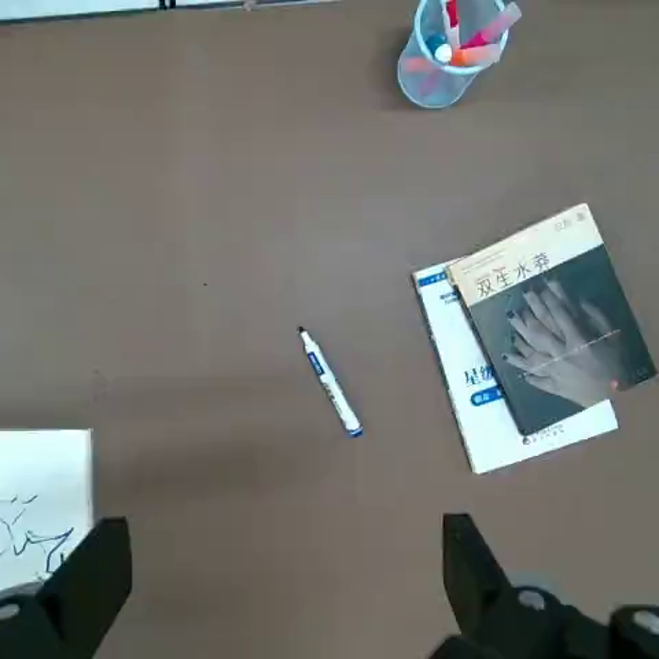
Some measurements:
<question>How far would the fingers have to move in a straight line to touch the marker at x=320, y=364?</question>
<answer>Around 43.3 cm.</answer>
